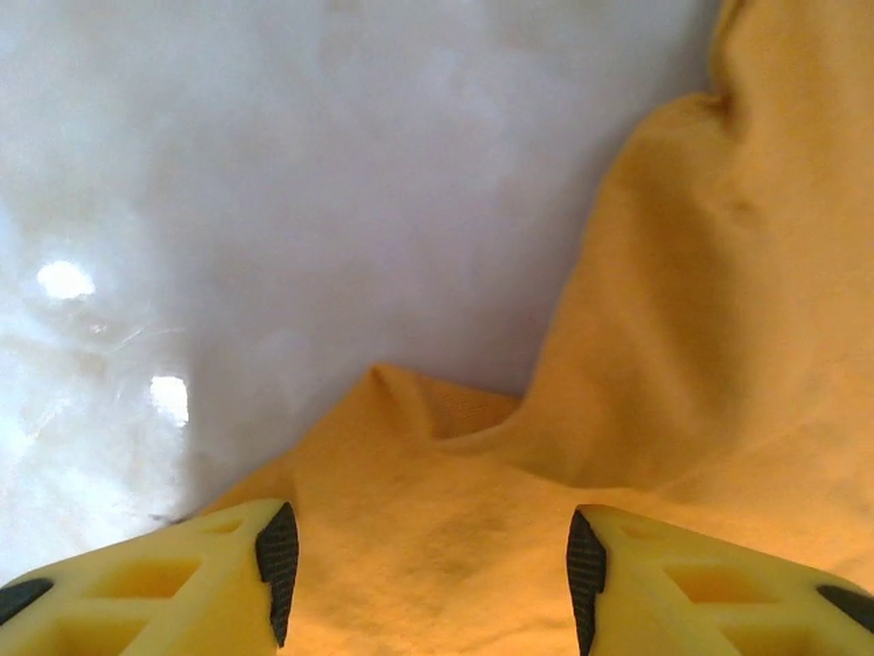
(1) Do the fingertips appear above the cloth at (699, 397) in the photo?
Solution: no
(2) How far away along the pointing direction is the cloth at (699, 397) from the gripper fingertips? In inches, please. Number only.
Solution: 0.8
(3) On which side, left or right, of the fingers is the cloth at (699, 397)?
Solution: right
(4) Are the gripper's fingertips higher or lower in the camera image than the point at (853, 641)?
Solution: higher
